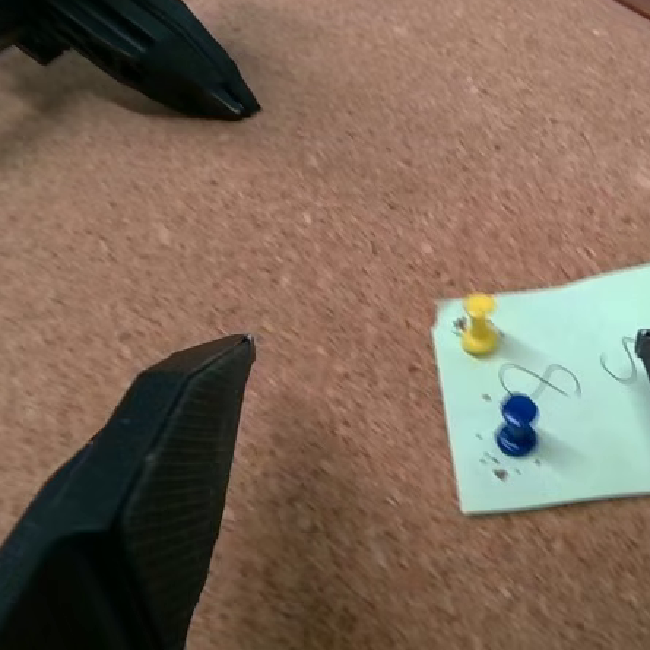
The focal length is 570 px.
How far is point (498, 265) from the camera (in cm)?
14.2
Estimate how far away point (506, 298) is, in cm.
13.5
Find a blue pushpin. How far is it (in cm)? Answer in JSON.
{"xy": [517, 424], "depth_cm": 10.8}
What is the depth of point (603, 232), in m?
0.146
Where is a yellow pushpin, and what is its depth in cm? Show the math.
Location: (479, 325)
Edges: (479, 292), (479, 357)
Size in the image = 357 - 292 = 65 px
True size ~ 1.5 cm
Depth = focal length * true size / size in the image = 570 * 1.5 / 65 = 13.2 cm
